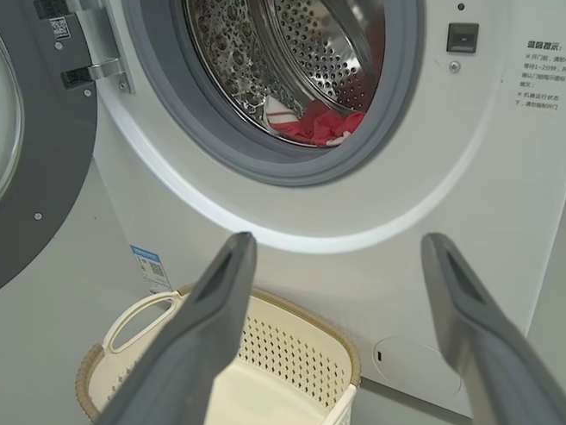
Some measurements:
Could you estimate how far the washing machine near (322,277) is from the camera? (in cm) Number only. 46.9
Is the blue sticker near (149,266) nearer the camera than the spot at pixel (4,128), or is it the reverse? spot at pixel (4,128)
Say how far the blue sticker near (149,266) is from the washing machine near (322,277). (in cm) Number only. 30.7
How far is the spot at pixel (125,202) from me, looking through this camera? (in cm) Number only. 59.6
Tell me how far into the scene the tiny code tag near (57,28) sits, measured from the camera. (in cm) Number only. 42.1
